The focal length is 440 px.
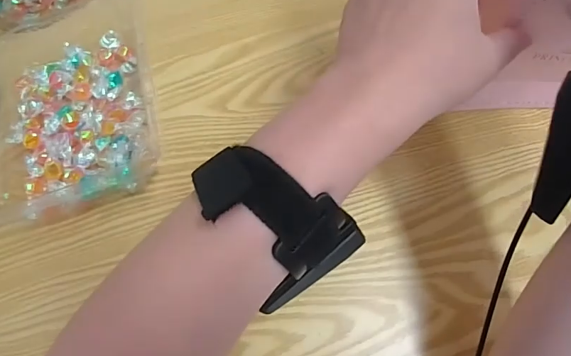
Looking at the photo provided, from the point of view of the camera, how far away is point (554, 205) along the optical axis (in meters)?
0.18

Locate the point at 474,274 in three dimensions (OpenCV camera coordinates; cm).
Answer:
(13.3, 6.2, 28.1)

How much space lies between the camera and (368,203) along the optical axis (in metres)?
0.30

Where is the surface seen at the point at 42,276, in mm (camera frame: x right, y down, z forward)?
(-171, 61, 267)

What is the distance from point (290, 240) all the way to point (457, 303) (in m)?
0.16

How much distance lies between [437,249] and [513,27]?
160 mm

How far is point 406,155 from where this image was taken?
0.32m

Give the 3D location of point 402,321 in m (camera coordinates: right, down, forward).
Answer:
(0.077, 0.092, 0.268)

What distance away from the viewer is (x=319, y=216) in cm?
17.9

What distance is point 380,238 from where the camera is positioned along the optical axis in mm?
289

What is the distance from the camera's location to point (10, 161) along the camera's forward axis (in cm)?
30.5

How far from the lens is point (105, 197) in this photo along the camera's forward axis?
0.29 m

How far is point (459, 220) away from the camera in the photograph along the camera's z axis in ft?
0.97

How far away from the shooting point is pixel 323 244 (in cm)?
18.6
